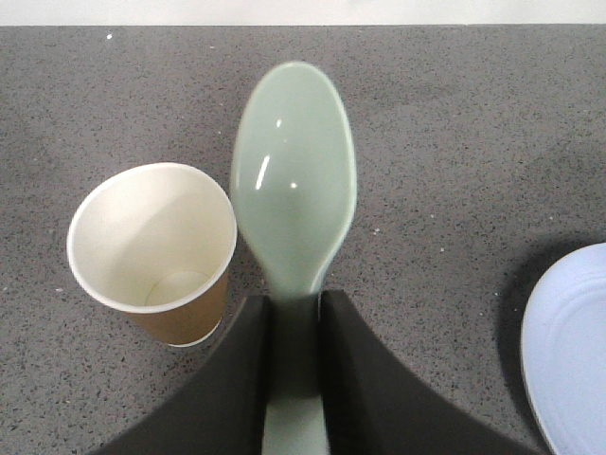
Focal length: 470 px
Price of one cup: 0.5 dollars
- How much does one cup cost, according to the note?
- One cup costs 0.5 dollars.
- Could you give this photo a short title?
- Tabletop with kitchen items
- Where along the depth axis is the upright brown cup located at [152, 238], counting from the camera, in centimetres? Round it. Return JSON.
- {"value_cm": 30}
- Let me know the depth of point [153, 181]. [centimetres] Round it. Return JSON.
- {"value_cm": 27}
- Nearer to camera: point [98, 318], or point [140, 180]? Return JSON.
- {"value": "point [140, 180]"}
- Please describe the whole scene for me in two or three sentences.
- A pale green, spoon-shaped utensil is held by dark gripper fingers over a dark speckled surface. To its left stands a tan cup with a pale inside, and a pale round dish is partly in view at the right edge.
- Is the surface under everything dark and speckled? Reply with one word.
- Yes
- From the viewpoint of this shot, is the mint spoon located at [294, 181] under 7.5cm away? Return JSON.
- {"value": false}
